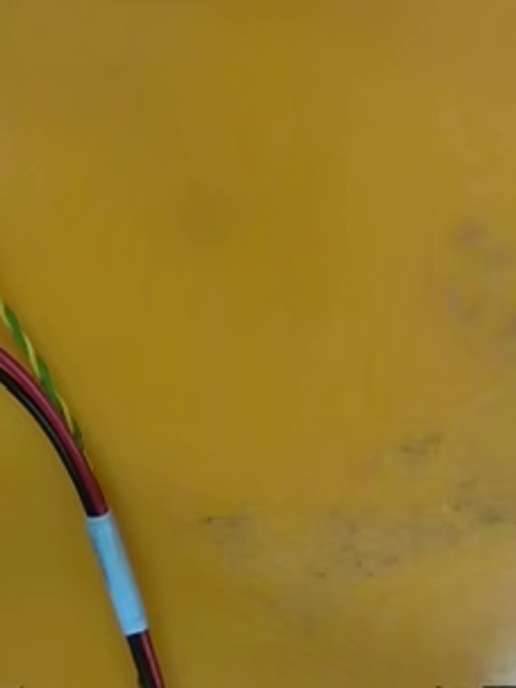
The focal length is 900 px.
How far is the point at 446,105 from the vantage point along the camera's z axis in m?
0.127

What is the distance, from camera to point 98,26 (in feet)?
0.410

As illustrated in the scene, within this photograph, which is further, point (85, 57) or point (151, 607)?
point (151, 607)

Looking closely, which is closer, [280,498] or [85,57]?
[85,57]

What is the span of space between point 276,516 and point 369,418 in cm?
2.3

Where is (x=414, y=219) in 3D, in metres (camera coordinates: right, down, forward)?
(0.023, -0.019, 0.133)

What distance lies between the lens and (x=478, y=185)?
131mm

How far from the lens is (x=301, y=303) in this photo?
13.9 cm

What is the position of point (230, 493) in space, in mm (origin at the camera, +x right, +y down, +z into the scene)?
(-5, 24, 150)

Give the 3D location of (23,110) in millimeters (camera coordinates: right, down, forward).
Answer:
(-35, -35, 130)

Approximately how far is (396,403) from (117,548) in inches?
2.07

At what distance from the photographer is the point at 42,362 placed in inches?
5.66

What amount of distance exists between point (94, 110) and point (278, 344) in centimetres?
4.5

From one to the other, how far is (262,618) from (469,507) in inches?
1.60

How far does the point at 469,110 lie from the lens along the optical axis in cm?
12.7

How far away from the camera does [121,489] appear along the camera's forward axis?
15.1 cm

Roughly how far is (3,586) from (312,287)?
0.076 metres

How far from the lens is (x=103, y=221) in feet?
0.444

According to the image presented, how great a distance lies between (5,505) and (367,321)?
0.068 meters

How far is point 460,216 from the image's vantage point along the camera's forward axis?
133mm
